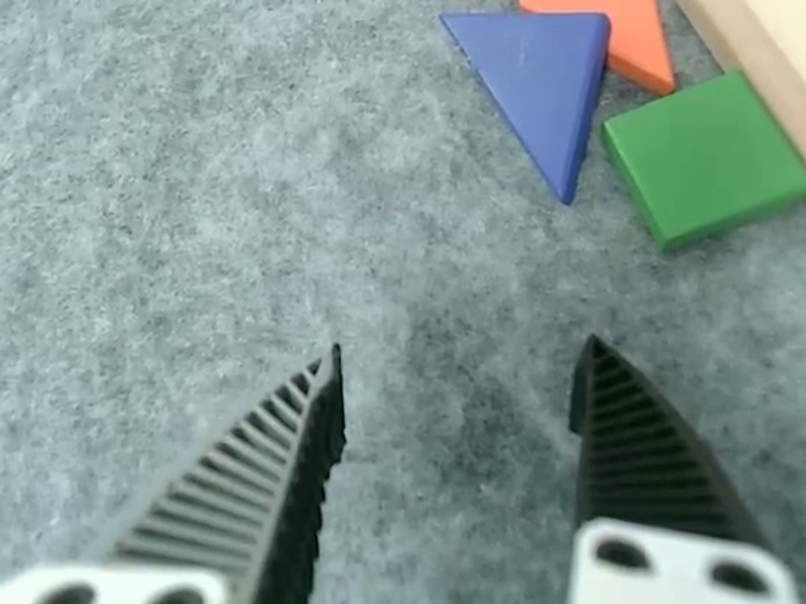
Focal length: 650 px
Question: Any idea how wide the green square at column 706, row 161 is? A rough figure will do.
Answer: 4 centimeters or so.

